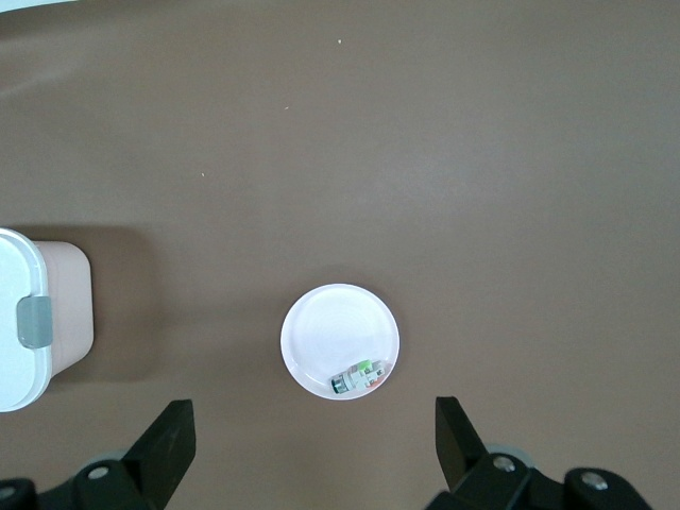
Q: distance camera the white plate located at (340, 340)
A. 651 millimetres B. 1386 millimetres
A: A. 651 millimetres
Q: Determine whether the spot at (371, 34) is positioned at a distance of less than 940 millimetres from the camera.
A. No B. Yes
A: B. Yes
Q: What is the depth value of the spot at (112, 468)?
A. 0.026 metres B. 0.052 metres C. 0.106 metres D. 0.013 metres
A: C. 0.106 metres
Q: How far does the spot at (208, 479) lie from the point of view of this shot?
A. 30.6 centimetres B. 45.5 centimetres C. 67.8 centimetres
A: C. 67.8 centimetres
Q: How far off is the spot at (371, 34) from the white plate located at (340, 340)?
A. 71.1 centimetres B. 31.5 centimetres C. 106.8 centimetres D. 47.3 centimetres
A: D. 47.3 centimetres
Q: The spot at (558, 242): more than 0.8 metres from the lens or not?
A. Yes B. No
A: B. No
